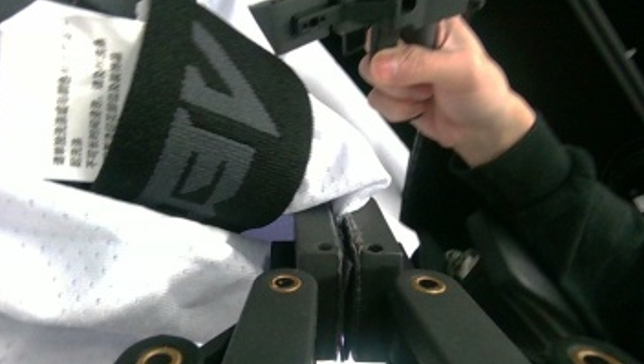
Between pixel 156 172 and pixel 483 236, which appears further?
pixel 483 236

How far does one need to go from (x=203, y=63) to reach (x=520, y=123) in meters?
0.25

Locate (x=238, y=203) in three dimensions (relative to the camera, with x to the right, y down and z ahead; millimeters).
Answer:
(-24, 6, 111)

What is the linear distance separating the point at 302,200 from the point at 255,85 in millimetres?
36

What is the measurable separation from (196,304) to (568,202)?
0.989 feet

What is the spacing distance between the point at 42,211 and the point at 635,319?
1.292 ft

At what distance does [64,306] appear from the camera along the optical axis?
0.08 m

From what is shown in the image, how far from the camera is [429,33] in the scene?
247 millimetres

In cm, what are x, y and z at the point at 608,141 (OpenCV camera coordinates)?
(77.0, -10.7, 112.0)

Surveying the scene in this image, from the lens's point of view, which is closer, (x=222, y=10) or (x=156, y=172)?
(x=156, y=172)

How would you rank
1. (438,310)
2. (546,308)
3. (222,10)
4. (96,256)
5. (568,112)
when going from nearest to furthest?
(438,310) < (96,256) < (222,10) < (546,308) < (568,112)

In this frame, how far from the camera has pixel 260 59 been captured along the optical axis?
11.7cm

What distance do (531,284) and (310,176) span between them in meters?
0.27

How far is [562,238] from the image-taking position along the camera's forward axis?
313 mm

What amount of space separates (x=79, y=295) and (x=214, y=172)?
0.04 metres

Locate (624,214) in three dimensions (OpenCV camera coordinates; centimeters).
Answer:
(23.3, 2.6, 32.0)

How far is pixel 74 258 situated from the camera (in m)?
0.08

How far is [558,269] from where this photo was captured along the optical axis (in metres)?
0.32

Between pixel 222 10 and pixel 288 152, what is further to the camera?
pixel 222 10

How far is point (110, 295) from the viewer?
3.37 inches

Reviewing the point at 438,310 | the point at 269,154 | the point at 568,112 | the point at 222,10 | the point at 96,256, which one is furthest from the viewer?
the point at 568,112

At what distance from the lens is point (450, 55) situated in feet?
0.81

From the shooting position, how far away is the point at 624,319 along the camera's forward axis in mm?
319
